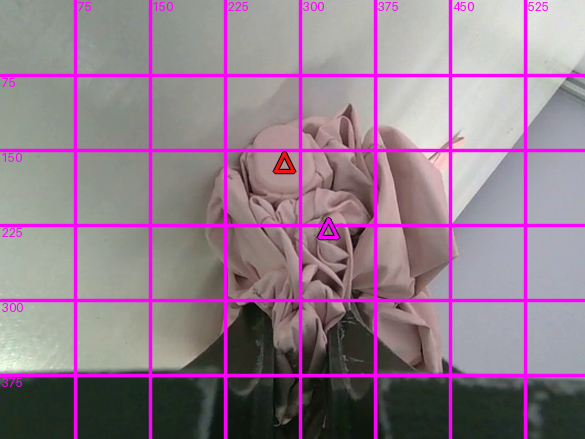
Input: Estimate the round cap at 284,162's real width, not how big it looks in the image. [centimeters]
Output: 1.7
